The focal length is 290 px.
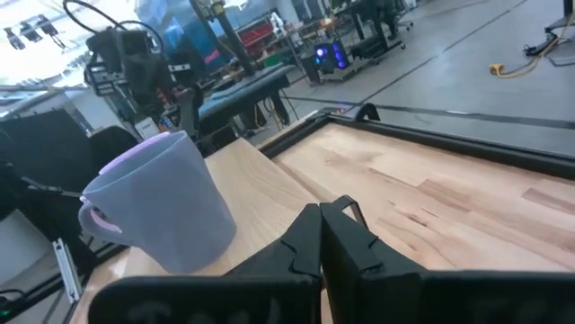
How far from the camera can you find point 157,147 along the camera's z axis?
0.871ft

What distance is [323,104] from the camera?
4.071 metres

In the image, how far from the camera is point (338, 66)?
4.656m

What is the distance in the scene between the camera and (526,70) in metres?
2.403

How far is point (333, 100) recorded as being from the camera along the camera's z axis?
402.4 centimetres

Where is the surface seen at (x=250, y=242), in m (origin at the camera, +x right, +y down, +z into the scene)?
(-0.031, 0.064, 0.238)

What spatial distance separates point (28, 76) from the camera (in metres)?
3.616

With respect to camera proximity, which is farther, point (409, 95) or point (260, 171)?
point (409, 95)

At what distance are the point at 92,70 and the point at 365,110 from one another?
0.568 m

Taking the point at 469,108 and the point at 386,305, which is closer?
the point at 386,305

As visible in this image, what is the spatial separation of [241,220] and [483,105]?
2.569 meters

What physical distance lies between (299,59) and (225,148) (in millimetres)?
4879

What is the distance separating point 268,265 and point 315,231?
0.021 m

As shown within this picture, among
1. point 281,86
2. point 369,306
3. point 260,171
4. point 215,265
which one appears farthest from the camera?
point 281,86

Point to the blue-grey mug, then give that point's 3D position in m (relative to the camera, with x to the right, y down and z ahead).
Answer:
(165, 206), at (-0.087, 0.030, 0.205)

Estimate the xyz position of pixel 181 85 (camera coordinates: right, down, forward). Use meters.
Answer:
(-0.227, -0.164, 0.614)

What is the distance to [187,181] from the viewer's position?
214 mm

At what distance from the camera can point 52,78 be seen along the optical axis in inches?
147.70
